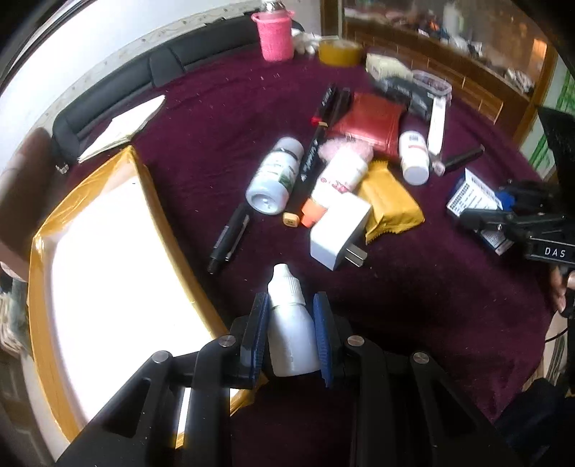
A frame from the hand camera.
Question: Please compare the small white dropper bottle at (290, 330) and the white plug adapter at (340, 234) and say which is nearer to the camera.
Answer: the small white dropper bottle

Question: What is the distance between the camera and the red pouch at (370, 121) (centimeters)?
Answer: 21.7 cm

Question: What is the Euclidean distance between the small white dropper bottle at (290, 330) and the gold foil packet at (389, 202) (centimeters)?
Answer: 12.0 cm

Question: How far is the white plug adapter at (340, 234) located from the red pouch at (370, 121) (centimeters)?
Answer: 17.0 cm

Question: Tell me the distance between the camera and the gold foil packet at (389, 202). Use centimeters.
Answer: 15.6 cm

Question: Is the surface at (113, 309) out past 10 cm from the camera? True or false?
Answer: true

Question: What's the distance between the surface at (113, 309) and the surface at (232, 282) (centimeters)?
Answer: 12.9 cm

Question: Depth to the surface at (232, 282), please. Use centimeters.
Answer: 16.7 cm

